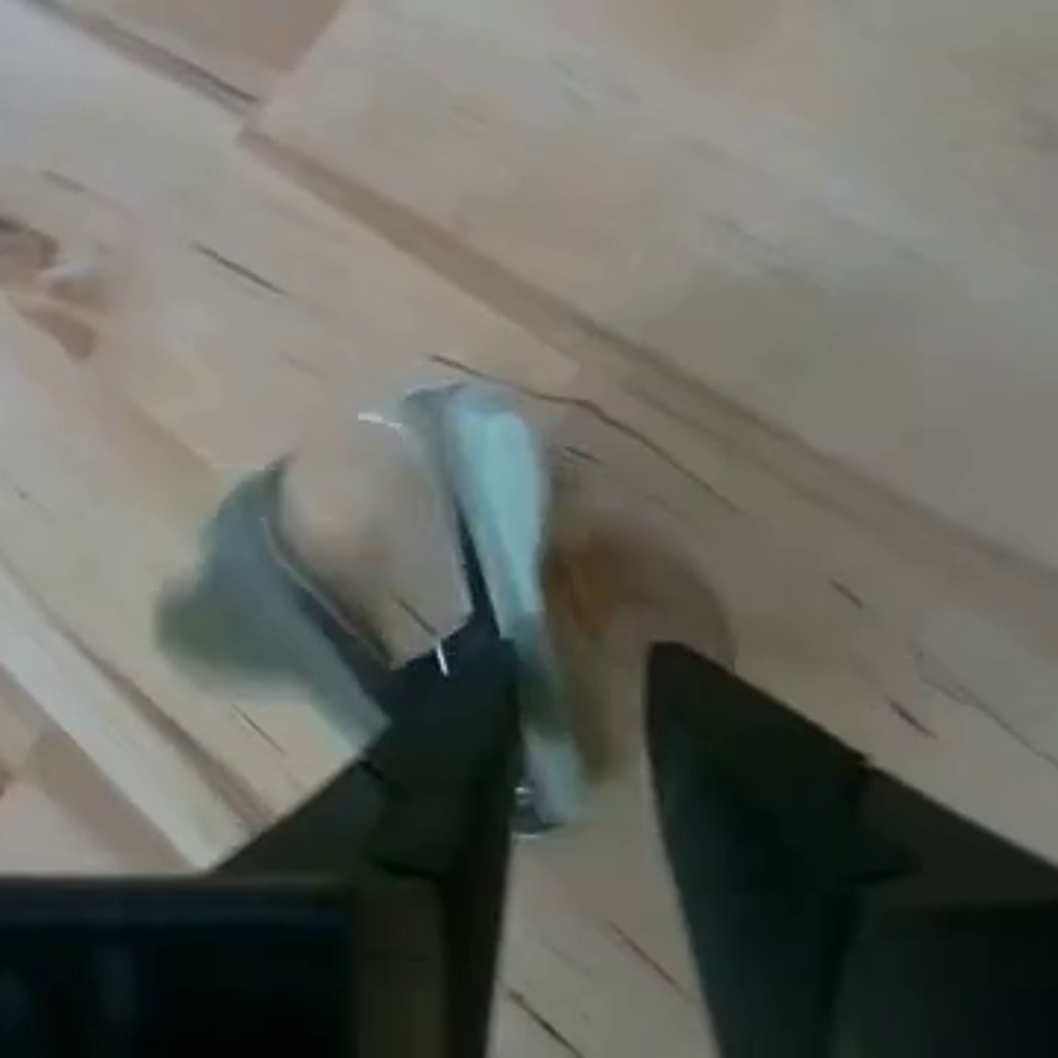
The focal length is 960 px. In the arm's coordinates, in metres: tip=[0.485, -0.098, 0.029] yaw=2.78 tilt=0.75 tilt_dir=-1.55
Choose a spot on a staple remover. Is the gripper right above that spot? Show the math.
Staple remover: at (506, 530)
Where the gripper would land: (621, 721)
Gap right in the picture ≈ -0.013 m
Gap up in the picture ≈ 0.026 m
Picture right, in the arm's axes = (cos(yaw), sin(yaw)) = (cos(2.78), sin(2.78)) = (-0.935, 0.354)
Picture up, in the arm's axes = (-sin(yaw), cos(yaw)) = (-0.354, -0.935)
Move = gap right × picture right + gap up × picture up = -0.013 × (-0.935, 0.354) + 0.026 × (-0.354, -0.935) = (0.003, -0.029) m
Target = tip + move = (0.485, -0.098) + (0.003, -0.029) = (0.488, -0.127) m
Length of the move = √(0.003² + (-0.029)²) = 0.029 m
Lined up (within 0.02 m)? 0.029 ≥ 0.02, so no
